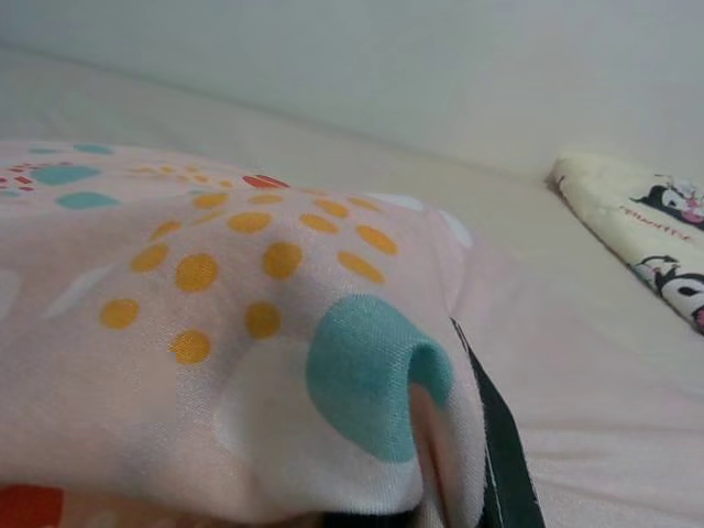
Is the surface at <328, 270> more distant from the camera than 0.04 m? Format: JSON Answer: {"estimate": true}
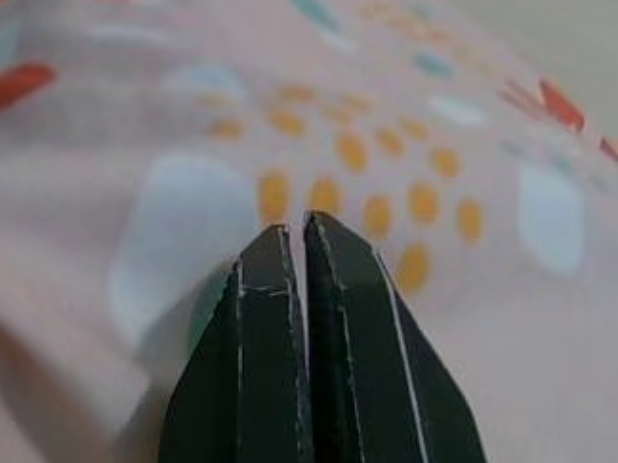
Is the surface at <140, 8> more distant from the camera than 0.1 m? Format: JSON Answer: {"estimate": true}
